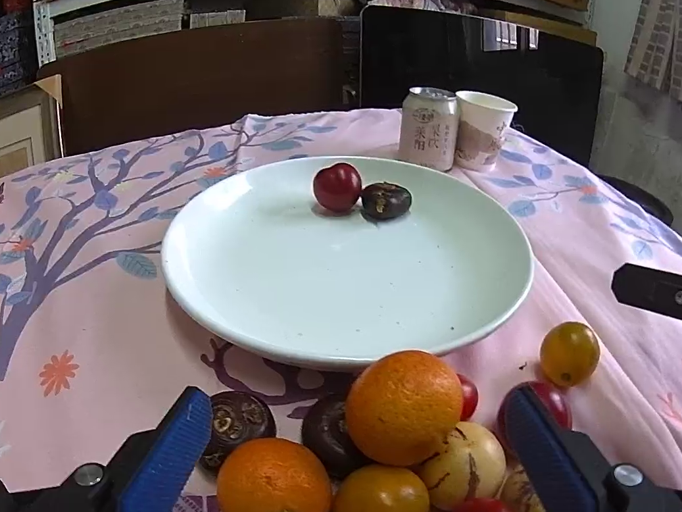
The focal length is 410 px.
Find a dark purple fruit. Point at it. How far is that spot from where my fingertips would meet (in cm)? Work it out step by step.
Where the fingertips would meet: at (356, 389), depth ≈ 13.1 cm
Dark purple fruit: at (385, 200), depth ≈ 32.5 cm
Forward = object depth - fingertip depth = 32.5 - 13.1 = 19.4 cm
Right of the fingertips ≈ 2.3 cm
Down from the fingertips ≈ -10.3 cm
Distance = sqrt(forward^2 + right^2 + down^2) = sqrt(19.4^2 + 2.3^2 + (-10.3)^2) = 22.1 cm
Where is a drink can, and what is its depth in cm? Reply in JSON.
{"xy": [430, 129], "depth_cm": 40.9}
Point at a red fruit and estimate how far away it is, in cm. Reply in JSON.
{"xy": [336, 187], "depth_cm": 33.2}
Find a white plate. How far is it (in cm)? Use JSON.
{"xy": [259, 272], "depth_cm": 27.4}
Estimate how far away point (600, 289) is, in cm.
28.2
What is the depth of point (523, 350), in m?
0.24
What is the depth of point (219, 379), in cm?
20.8
